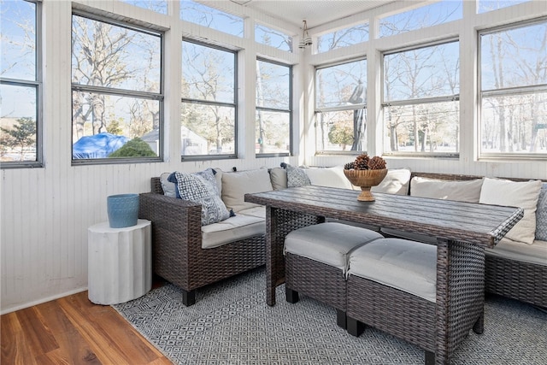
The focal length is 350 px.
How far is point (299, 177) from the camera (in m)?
3.941
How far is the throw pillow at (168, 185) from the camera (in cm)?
307.4
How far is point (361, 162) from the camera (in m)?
2.270
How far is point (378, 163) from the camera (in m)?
2.250
